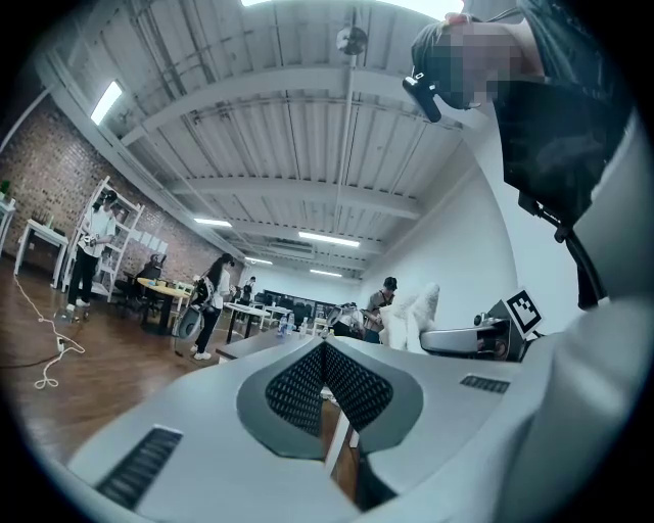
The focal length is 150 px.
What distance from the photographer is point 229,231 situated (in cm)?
448.6

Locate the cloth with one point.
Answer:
(414, 316)

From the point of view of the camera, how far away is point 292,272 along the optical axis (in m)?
4.856

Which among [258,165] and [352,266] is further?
[352,266]

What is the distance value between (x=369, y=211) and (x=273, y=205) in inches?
80.04

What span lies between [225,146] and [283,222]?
2232mm

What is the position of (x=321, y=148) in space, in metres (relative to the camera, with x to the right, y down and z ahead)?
(-0.036, -1.434, 1.784)

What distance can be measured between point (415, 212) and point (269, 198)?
2.734 meters

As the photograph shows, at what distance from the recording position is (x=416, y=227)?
7.629 ft

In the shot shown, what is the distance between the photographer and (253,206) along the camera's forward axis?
334.2 centimetres

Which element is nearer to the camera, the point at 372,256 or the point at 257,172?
the point at 257,172

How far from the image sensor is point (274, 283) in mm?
4757

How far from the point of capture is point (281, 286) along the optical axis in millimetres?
4731

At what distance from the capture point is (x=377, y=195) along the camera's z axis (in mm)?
2264

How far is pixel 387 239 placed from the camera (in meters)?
3.616

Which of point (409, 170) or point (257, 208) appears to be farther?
point (257, 208)

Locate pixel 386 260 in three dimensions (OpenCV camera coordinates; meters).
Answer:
(1.583, 0.081, 3.751)

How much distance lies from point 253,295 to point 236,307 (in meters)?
2.506
